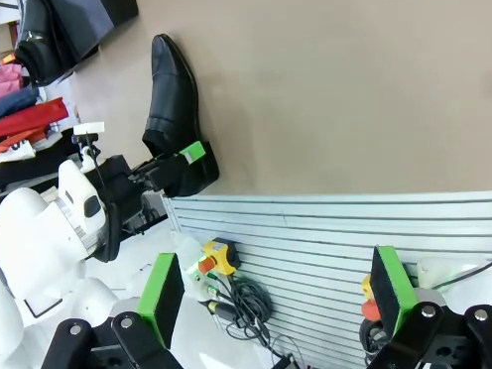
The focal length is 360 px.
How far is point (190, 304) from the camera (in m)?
1.207
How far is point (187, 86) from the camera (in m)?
0.562
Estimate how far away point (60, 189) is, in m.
0.432
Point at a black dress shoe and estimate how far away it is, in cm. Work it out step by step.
Location: (173, 128)
Edges: (151, 45), (191, 194)
Apparent span = sqrt((191 - 151)**2 + (194 - 45)**2) = 154 px
Physical span ~ 26.2 cm
Distance = focal length * physical span / apparent span = 360 * 26.2 / 154 = 61.2 cm
